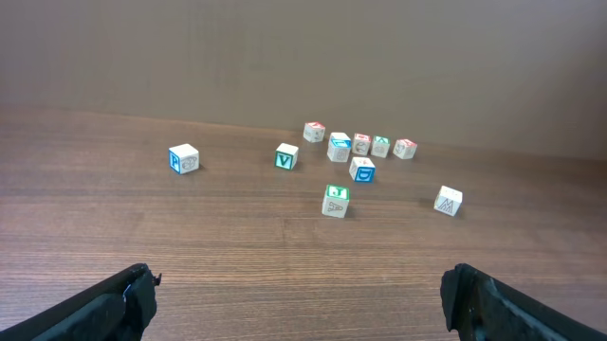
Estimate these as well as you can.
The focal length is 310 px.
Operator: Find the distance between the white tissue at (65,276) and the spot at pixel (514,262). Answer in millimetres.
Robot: not in view
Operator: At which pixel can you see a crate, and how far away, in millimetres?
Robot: not found
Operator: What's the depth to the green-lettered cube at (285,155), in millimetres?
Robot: 481 mm
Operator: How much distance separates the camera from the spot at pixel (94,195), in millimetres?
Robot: 361 mm
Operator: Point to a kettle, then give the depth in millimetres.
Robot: not in frame
